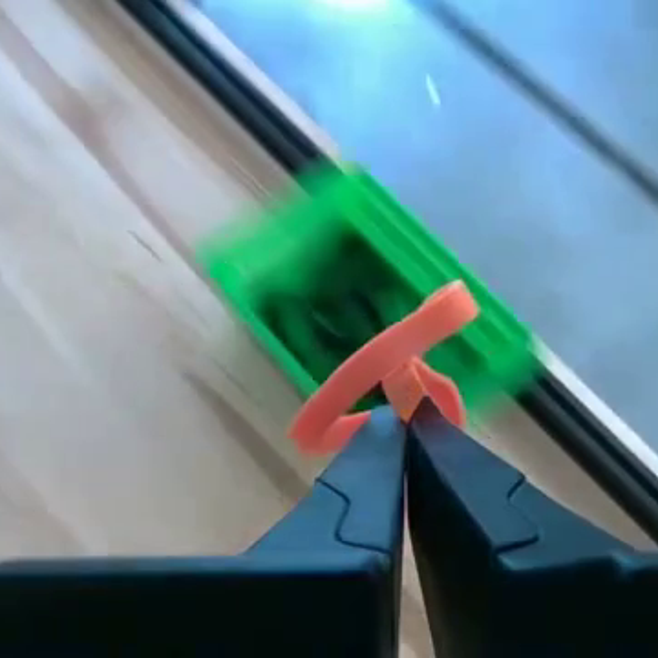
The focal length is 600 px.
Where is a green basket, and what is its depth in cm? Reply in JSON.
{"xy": [324, 267], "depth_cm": 35.8}
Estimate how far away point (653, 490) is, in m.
0.336
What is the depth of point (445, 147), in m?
1.599
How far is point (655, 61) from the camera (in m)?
1.925
